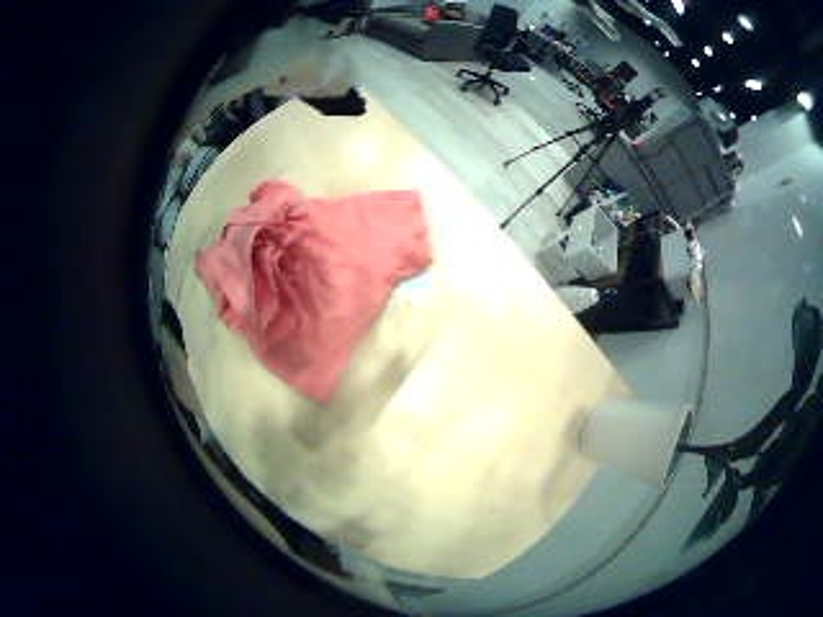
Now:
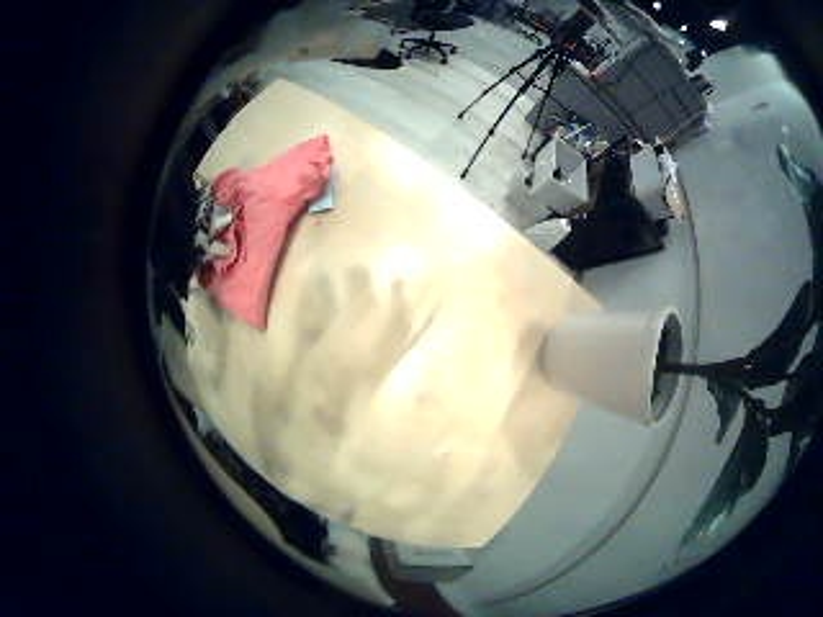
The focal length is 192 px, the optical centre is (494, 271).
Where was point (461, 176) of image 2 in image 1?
[501, 226]
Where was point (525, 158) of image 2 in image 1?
[560, 215]
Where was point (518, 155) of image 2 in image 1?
[554, 212]
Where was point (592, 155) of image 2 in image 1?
[623, 224]
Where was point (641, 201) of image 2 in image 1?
[666, 283]
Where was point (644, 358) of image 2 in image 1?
[665, 444]
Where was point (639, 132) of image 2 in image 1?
[670, 207]
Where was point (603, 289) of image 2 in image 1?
[615, 357]
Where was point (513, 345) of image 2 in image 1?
[561, 426]
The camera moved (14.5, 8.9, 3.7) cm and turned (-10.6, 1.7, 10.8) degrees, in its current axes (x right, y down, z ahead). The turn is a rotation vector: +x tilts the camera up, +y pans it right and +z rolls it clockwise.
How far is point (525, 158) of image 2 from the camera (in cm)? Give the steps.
Match in image 1: (560, 215)
Lens distortion: too large to triangulate
Depth ≈ 151.7 cm
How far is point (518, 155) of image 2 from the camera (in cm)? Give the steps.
Match in image 1: (554, 212)
Lens distortion: too large to triangulate
Depth ≈ 149.4 cm
